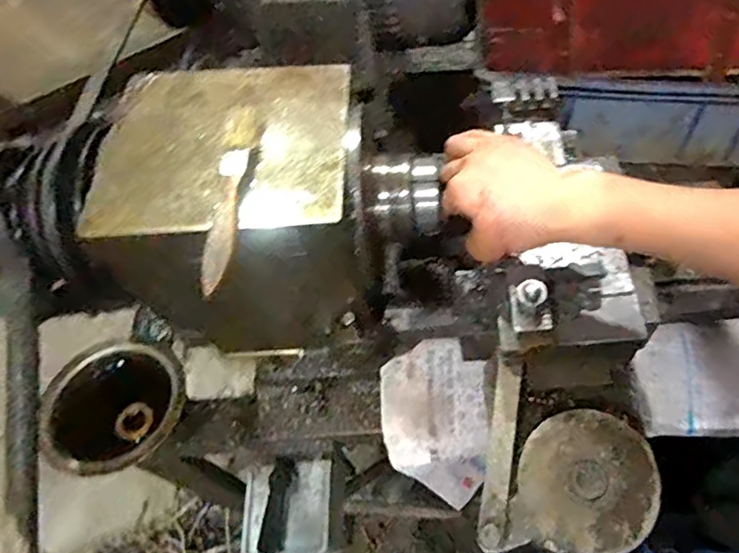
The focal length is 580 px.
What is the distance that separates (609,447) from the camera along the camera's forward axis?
0.412 meters

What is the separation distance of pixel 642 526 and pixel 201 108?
0.442m

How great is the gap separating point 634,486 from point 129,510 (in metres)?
1.346

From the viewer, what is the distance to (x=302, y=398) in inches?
25.66

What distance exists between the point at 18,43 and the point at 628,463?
2444 mm

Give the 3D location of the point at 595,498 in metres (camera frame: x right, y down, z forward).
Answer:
(0.162, 0.158, 0.400)

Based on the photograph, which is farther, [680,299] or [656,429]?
[656,429]

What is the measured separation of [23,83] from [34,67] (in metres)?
0.069

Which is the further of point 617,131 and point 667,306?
point 617,131

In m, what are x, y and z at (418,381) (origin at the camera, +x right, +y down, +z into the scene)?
(0.055, 0.109, 0.605)

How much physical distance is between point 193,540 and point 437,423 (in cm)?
82.5

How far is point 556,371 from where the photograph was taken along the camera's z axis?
0.468 m

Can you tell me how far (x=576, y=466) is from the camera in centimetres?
41.2

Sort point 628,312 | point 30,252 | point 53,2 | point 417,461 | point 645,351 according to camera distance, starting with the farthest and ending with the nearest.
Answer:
point 53,2 → point 417,461 → point 645,351 → point 30,252 → point 628,312

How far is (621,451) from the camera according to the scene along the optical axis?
40.8cm

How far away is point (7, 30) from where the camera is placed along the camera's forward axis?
2160 millimetres

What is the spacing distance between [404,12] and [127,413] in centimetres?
52.8

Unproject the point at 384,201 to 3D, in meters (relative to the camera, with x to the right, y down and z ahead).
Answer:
(0.014, -0.060, 0.461)

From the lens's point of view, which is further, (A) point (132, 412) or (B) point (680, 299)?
(A) point (132, 412)

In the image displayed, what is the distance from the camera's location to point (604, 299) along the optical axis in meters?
0.433

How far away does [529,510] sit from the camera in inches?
15.85

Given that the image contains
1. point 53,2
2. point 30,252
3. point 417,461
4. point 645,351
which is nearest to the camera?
point 30,252

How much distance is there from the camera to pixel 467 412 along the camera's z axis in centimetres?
60.0
